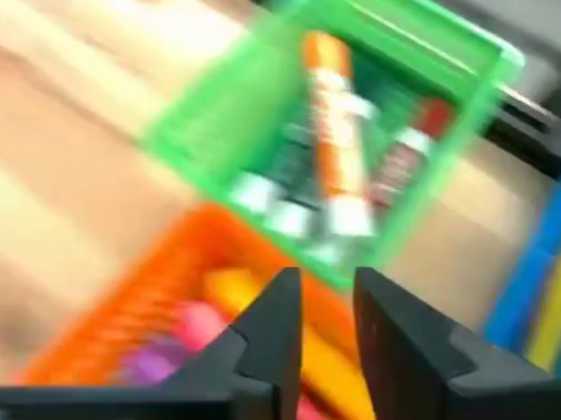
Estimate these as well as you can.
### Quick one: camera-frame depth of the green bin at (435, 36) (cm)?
The distance between the lens and the green bin at (435, 36) is 23.6 cm.

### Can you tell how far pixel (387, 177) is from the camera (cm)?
Pixel (387, 177) sits 23.0 cm from the camera.

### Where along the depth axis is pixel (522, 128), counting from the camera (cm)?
The camera sees pixel (522, 128) at a depth of 24.3 cm.

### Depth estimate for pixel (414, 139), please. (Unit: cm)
Pixel (414, 139) lies at roughly 24.1 cm from the camera.

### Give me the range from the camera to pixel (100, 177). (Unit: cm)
The camera sees pixel (100, 177) at a depth of 24.8 cm.

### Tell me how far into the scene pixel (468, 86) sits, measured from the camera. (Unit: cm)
Pixel (468, 86) has a depth from the camera of 24.1 cm.

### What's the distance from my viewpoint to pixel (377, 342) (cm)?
The picture puts pixel (377, 342) at a depth of 8.7 cm.

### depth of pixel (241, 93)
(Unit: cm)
From the viewpoint of this photo, pixel (241, 93) is 23.2 cm away.

